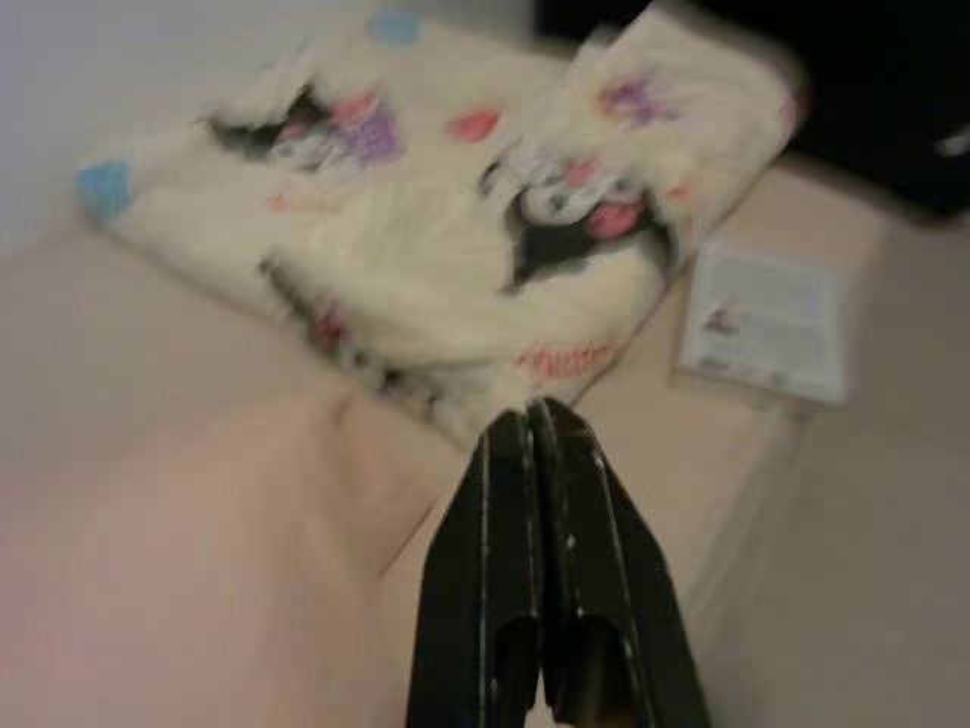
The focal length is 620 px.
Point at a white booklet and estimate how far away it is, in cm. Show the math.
Position in the image: (766, 317)
Opposite edges: (689, 303), (844, 338)
Apparent span = √((844 - 689)² + (338 - 303)²) = 159 px
Physical span ≈ 16.8 cm
Distance = focal length × physical span / apparent span = 620 × 16.8 / 159 = 65.5 cm
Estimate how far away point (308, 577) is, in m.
0.33
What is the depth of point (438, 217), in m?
0.60
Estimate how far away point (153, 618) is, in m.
0.29
